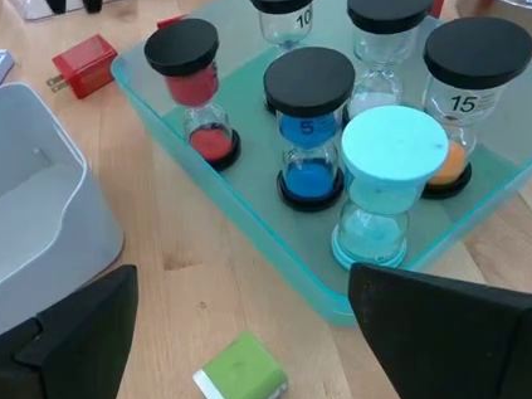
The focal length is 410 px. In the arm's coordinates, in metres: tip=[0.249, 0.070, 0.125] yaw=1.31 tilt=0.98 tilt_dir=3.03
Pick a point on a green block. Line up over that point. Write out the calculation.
Green block: at (238, 382)
Where the gripper would land: (283, 378)
Gap right in the picture ≈ -0.022 m
Gap up in the picture ≈ -0.001 m
Picture right, in the arm's axes = (cos(yaw), sin(yaw)) = (cos(1.31), sin(1.31)) = (0.258, 0.966)
Picture up, in the arm's axes = (-sin(yaw), cos(yaw)) = (-0.966, 0.258)
Move = gap right · picture right + gap up · picture up = -0.022 · (0.258, 0.966) + (-0.001) · (-0.966, 0.258) = (-0.005, -0.022) m
Goal = tip + move = (0.249, 0.070) + (-0.005, -0.022) = (0.244, 0.048) m
Length of the move = √((-0.005)² + (-0.022)²) = 0.023 m
Lined up already (within 0.02 m)? 0.023 ≥ 0.02, so no
